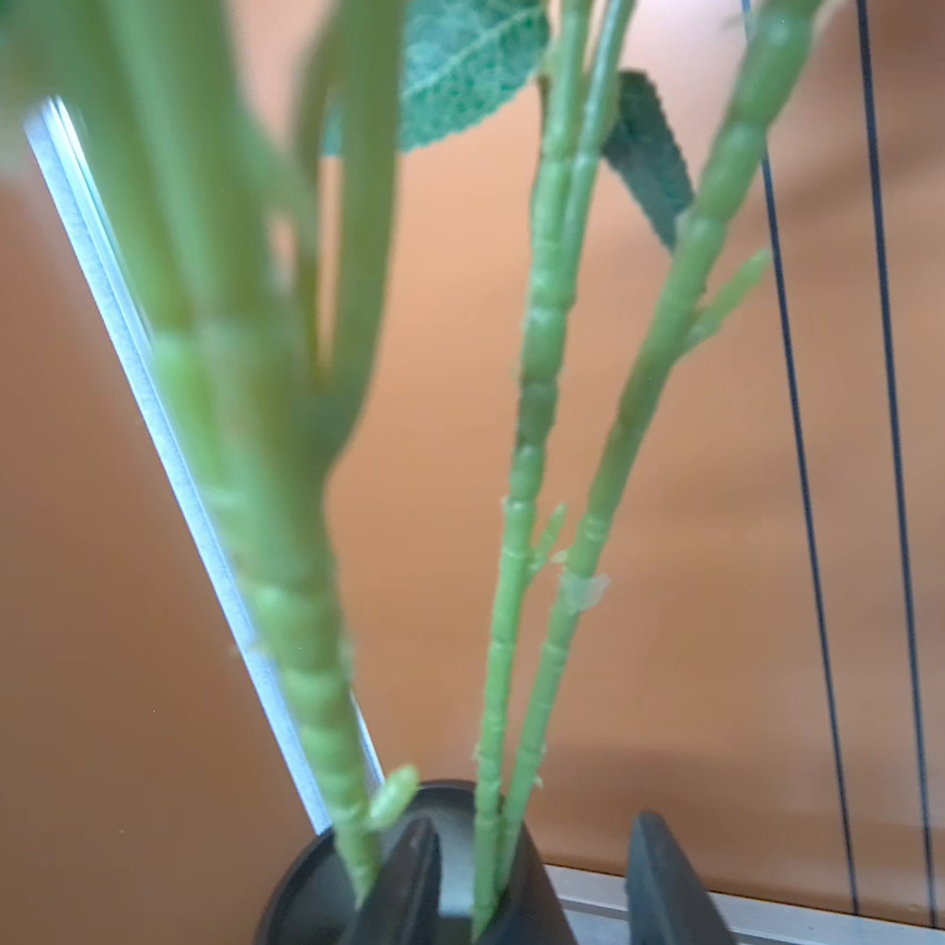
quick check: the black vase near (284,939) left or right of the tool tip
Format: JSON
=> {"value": "left"}
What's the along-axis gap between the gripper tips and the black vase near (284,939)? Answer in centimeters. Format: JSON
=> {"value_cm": 2.8}
